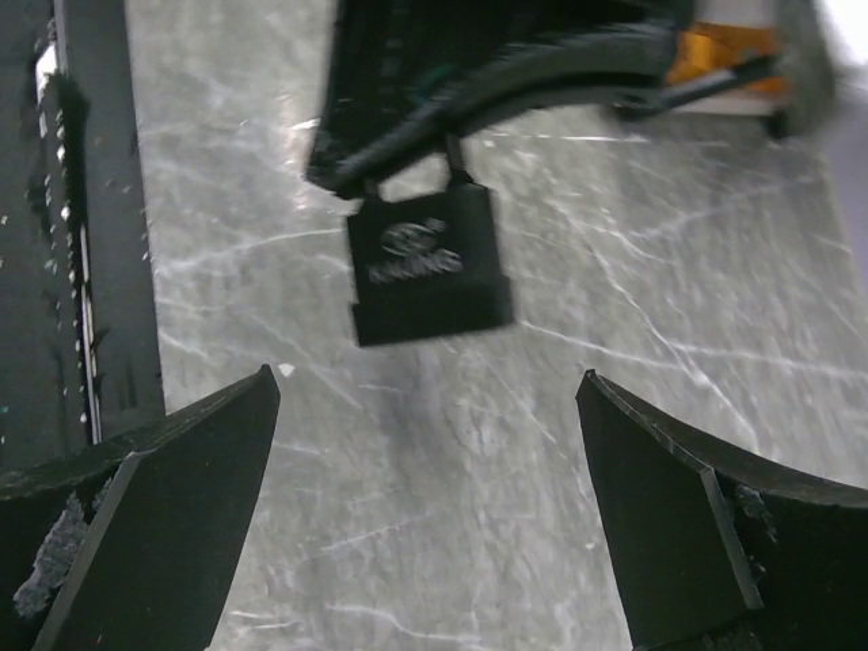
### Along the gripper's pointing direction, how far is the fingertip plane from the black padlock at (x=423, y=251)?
Estimated 47 mm.

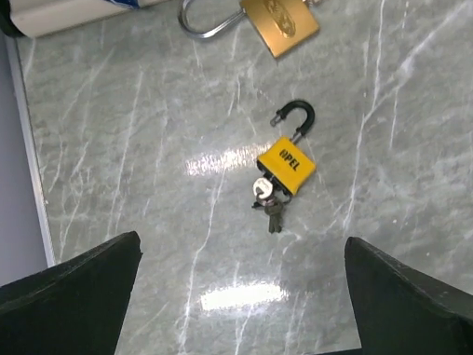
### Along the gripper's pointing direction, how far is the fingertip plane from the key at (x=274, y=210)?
Estimated 136 mm.

